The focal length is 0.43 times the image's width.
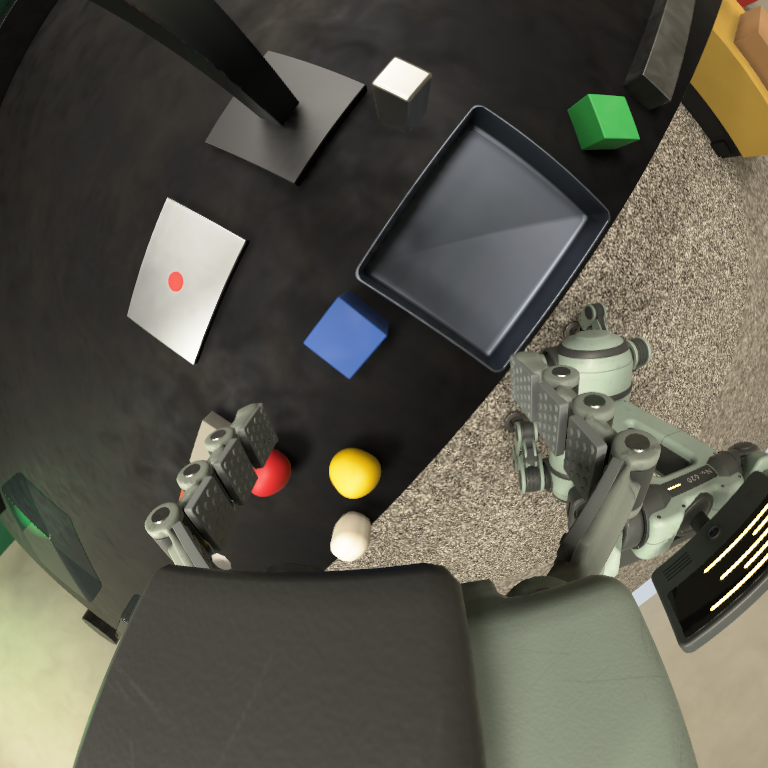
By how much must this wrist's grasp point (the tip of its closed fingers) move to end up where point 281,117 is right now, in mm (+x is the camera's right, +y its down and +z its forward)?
(-108, -285, 102)

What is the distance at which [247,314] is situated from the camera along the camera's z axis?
0.37m

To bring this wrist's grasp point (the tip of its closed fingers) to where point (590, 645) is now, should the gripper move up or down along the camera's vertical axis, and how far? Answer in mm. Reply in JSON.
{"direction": "down", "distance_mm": 24}

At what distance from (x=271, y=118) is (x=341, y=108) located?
0.242 feet

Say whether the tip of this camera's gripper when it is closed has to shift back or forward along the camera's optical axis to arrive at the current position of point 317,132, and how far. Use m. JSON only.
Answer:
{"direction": "forward", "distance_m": 0.120}

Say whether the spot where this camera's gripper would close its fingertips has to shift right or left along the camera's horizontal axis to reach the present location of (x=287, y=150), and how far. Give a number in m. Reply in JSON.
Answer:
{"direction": "left", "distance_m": 0.104}

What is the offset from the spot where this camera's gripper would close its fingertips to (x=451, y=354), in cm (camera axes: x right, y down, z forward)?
(7.7, -4.1, 22.4)

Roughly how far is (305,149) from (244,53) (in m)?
0.14

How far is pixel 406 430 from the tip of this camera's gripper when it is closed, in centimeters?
27.2

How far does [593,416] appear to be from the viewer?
0.09 m

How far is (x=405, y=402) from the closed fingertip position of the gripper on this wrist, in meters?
0.25

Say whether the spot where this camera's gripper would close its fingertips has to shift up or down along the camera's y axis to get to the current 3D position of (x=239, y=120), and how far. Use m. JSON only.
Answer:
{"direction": "up", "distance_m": 0.305}

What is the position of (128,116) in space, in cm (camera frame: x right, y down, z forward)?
(-37.1, -38.8, 25.6)

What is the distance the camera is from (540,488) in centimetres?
95.0

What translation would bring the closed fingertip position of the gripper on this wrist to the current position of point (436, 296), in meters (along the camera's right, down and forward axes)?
(0.056, -0.103, 0.197)

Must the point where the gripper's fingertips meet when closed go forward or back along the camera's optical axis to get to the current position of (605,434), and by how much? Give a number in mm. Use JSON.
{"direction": "back", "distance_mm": 70}

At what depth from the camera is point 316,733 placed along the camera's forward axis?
0.01 metres

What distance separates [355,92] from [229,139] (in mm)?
149

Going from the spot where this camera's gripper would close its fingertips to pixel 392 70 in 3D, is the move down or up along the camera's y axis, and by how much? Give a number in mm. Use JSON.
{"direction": "up", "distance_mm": 155}

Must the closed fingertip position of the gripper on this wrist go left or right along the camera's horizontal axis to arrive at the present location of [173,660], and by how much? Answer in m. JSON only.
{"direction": "left", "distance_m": 0.018}
